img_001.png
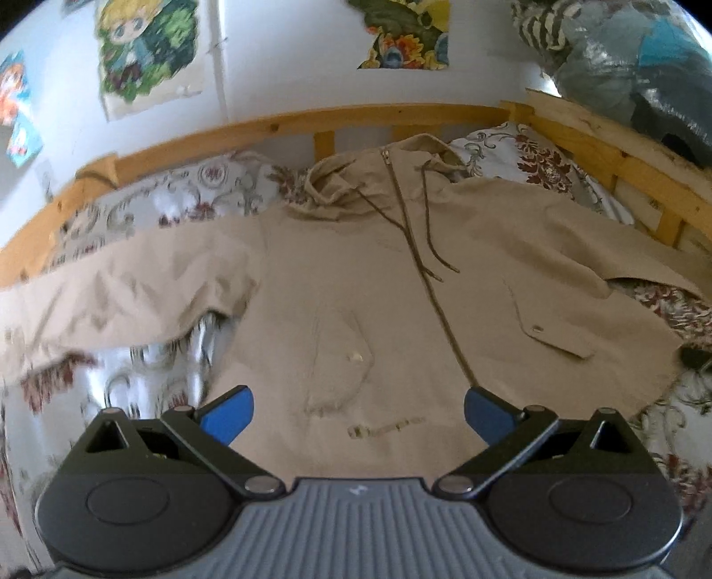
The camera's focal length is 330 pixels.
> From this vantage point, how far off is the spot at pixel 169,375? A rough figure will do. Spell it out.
Three hundred forty millimetres.
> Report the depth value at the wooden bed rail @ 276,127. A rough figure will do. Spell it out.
Six hundred twenty-three millimetres.
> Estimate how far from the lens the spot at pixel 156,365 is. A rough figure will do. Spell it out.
Three hundred forty-two millimetres.
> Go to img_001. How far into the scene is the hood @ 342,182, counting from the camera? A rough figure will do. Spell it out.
Five hundred sixty-four millimetres.
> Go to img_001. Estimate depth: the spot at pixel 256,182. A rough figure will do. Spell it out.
Six hundred seventeen millimetres.
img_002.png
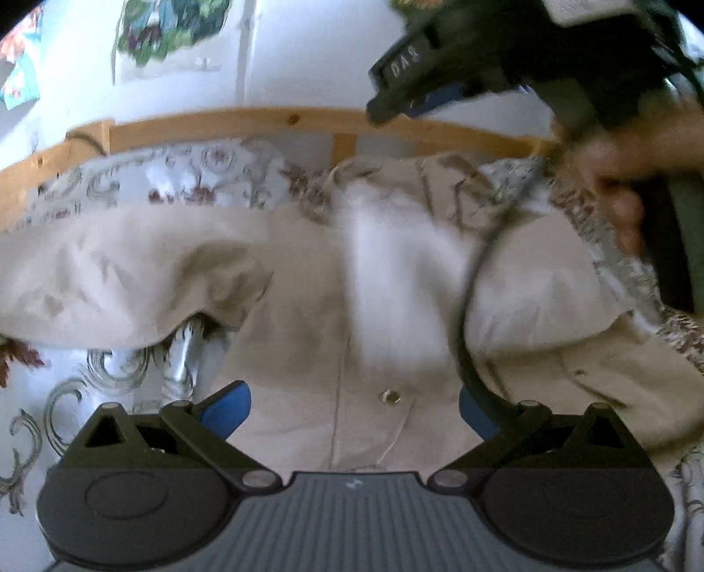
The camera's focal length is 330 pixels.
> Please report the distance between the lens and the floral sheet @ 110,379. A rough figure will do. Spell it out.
Two hundred nineteen millimetres.
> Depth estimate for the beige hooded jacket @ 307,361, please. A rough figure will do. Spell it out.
Three hundred one millimetres.
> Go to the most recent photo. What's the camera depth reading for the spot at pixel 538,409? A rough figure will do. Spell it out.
Eighty-six millimetres.
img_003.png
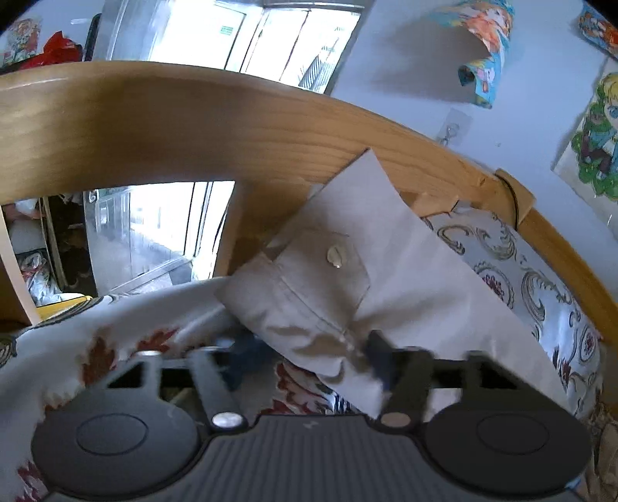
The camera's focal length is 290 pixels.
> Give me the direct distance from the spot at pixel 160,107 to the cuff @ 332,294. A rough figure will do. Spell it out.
One hundred thirty-eight millimetres.
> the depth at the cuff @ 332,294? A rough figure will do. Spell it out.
One hundred seventy-three millimetres.
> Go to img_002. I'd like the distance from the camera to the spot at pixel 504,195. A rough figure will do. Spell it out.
Five hundred fifty-seven millimetres.
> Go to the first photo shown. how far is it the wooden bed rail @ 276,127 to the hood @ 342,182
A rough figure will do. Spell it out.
Two hundred thirty-two millimetres.
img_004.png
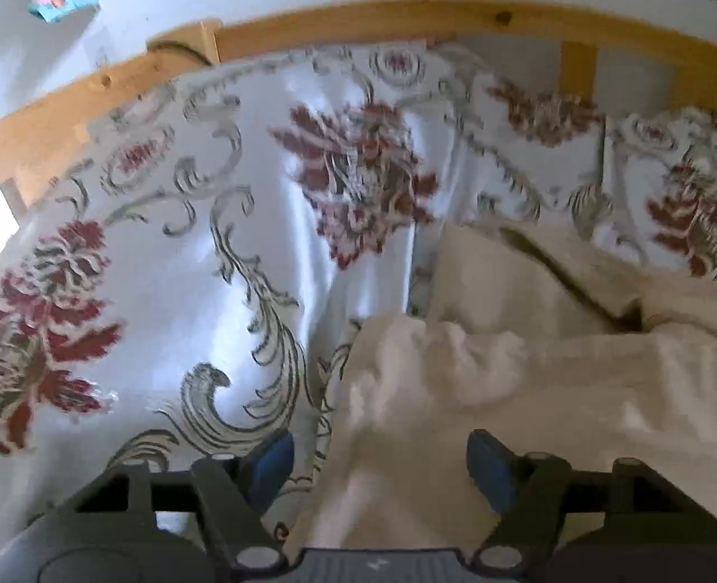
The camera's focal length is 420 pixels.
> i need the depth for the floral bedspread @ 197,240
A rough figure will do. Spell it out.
Two hundred fifty-two millimetres.
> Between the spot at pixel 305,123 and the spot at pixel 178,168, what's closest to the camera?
The spot at pixel 178,168.
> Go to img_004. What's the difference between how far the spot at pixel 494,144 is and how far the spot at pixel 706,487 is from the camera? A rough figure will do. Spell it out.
Three hundred three millimetres.
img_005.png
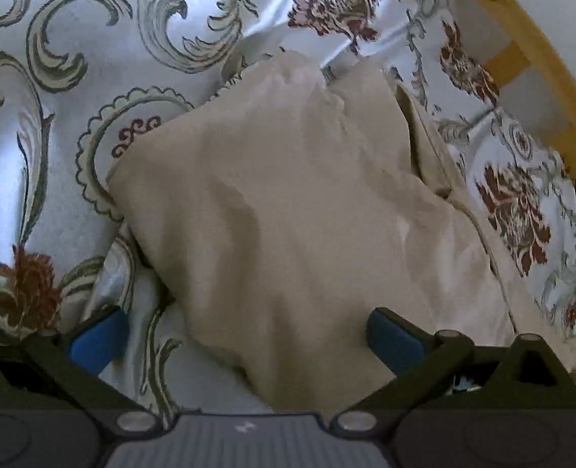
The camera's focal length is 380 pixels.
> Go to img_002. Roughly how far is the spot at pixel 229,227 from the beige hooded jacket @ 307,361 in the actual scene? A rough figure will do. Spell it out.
Two hundred thirty-seven millimetres.
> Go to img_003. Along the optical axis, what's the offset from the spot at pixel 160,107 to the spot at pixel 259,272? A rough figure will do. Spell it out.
Sixty-two millimetres.
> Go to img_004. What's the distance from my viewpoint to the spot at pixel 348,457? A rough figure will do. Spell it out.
One hundred seventy millimetres.
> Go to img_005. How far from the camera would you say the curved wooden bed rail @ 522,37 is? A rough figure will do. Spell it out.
Four hundred sixty-nine millimetres.
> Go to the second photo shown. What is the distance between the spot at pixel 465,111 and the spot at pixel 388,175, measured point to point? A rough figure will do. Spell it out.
Three hundred ninety-seven millimetres.
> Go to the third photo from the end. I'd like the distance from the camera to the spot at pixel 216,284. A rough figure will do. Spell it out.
One hundred eighty millimetres.
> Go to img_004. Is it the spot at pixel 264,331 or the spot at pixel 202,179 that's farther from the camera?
The spot at pixel 202,179.
